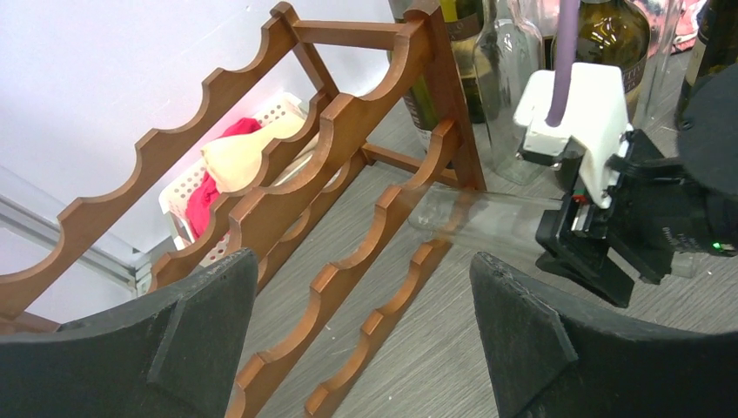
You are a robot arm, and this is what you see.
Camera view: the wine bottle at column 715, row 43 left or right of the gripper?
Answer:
right
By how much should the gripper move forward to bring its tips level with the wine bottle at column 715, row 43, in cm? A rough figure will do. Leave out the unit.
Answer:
26
